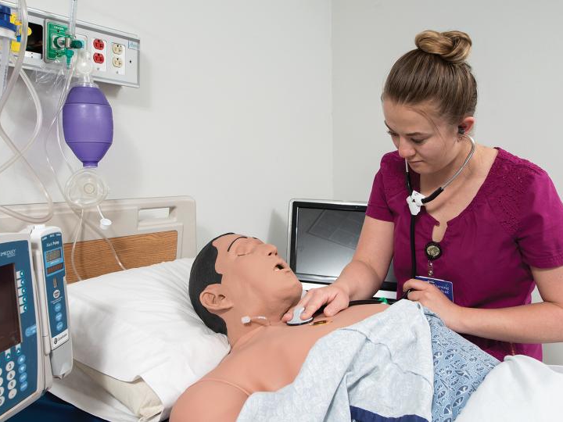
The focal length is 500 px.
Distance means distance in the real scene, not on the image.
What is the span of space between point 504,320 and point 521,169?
39 centimetres

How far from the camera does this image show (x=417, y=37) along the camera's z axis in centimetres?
131

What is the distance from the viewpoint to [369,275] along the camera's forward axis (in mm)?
1526

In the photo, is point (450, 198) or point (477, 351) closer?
point (477, 351)

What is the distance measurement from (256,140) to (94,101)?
38.5 inches

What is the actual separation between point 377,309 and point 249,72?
4.44ft

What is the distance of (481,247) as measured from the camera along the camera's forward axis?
135 cm

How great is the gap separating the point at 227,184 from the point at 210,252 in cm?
80

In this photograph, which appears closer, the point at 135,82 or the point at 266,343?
the point at 266,343

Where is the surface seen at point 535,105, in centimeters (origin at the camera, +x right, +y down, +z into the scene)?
(103, -43, 212)

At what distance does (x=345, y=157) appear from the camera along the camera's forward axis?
2.74 meters

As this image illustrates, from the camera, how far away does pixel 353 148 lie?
269 centimetres

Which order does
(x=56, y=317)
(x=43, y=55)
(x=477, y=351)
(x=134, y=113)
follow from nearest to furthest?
1. (x=56, y=317)
2. (x=477, y=351)
3. (x=43, y=55)
4. (x=134, y=113)

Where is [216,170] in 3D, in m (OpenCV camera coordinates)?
(-0.27, -0.17, 2.10)

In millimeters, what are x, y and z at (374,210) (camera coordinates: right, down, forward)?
(292, -1, 1602)

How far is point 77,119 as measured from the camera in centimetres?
140

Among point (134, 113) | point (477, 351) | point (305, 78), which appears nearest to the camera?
point (477, 351)

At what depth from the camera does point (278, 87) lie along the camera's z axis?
2411 mm

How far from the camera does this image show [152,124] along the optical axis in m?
1.82

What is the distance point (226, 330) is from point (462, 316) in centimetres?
60

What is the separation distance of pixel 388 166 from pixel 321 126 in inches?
45.9

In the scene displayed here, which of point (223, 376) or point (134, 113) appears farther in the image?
point (134, 113)

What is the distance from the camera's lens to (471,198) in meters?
1.40
